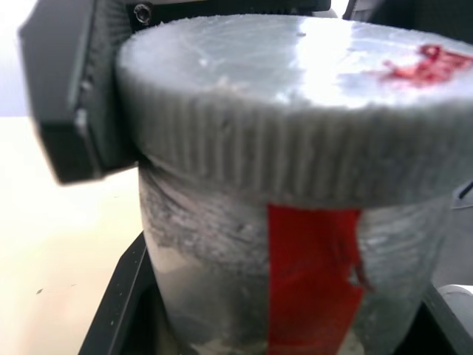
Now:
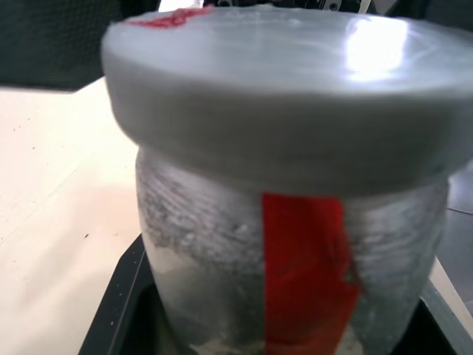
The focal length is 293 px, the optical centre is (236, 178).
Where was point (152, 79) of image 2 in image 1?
moved
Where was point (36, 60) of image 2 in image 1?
moved
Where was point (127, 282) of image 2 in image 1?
on the gripper
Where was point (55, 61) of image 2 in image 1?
moved
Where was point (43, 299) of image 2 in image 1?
out of view
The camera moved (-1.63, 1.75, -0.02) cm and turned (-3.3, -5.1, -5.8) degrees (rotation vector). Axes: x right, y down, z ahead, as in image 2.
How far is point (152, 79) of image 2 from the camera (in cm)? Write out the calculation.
Same point in image 1: it moved, so can't triangulate
Depth ~ 8.3 cm
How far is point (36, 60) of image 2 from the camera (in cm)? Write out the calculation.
Same point in image 1: it moved, so can't triangulate
Depth ~ 6.2 cm
